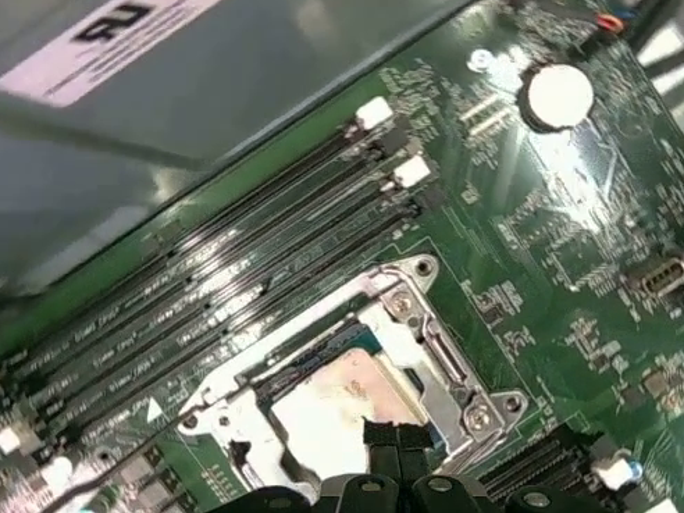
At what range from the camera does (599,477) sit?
17.5 cm

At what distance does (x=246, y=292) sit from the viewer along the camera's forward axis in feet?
0.606

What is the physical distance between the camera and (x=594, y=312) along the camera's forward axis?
0.185 m

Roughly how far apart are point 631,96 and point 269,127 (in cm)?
12.0

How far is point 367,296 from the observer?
182 millimetres

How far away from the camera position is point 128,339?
18.8cm

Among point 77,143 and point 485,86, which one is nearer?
point 77,143

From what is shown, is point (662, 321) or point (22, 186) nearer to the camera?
point (22, 186)

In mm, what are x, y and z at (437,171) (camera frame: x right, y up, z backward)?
(31, 28, -180)

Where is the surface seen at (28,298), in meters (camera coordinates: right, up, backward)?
(-0.105, -0.014, -0.187)

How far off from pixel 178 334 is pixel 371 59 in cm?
11.0

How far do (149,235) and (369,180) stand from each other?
0.245ft

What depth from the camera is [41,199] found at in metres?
0.112

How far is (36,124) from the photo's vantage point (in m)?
0.079

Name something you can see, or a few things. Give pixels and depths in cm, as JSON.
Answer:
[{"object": "cpu", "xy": [338, 408], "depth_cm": 18.2}, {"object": "green printed motherboard", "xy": [587, 245], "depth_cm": 18.2}, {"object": "round silver coin battery", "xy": [555, 93], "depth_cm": 17.1}]

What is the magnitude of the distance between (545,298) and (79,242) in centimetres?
15.3

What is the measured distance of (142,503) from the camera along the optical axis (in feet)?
0.633
